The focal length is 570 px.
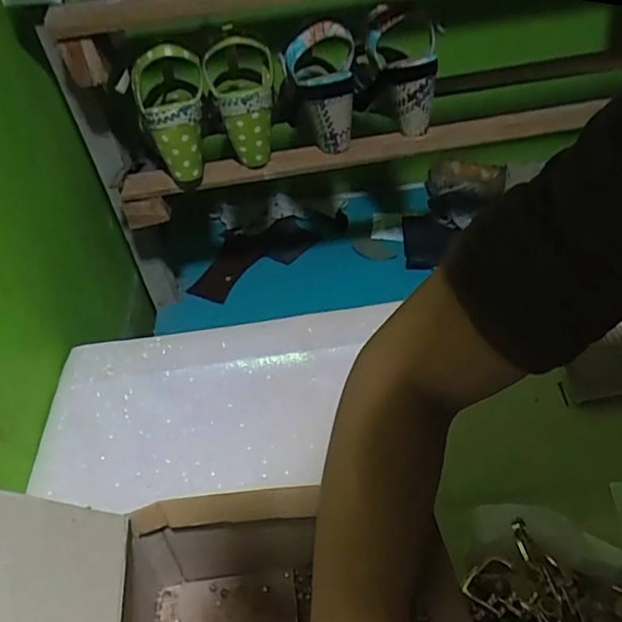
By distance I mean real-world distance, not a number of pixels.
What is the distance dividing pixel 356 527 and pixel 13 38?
2.040 feet

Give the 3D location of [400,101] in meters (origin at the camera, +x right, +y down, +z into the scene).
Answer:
(0.101, -0.237, 0.643)

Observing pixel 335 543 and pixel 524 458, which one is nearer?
pixel 335 543

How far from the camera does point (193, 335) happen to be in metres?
0.62

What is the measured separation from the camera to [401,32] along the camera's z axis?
733mm

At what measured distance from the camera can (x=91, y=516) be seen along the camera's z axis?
0.36 metres

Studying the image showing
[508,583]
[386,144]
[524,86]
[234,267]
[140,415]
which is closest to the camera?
[508,583]

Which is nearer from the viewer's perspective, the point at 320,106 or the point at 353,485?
the point at 353,485

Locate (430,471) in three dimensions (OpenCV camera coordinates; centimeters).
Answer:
(6.6, 8.9, 31.5)

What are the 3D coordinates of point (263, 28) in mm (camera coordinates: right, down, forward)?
(-58, -348, 704)

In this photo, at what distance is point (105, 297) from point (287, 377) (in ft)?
1.31

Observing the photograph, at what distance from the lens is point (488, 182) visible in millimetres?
935

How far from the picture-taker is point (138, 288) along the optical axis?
922 mm

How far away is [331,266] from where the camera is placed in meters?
0.91

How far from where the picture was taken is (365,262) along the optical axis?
0.91 metres

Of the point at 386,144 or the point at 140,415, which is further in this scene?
the point at 386,144

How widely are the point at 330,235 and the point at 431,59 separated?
0.38 m

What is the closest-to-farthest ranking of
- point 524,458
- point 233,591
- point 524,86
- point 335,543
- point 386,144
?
point 335,543
point 233,591
point 524,458
point 386,144
point 524,86

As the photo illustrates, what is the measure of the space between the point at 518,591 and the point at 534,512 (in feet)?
0.17

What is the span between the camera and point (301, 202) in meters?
1.00

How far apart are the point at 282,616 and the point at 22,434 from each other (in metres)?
0.29

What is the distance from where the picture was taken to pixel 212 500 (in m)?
0.38
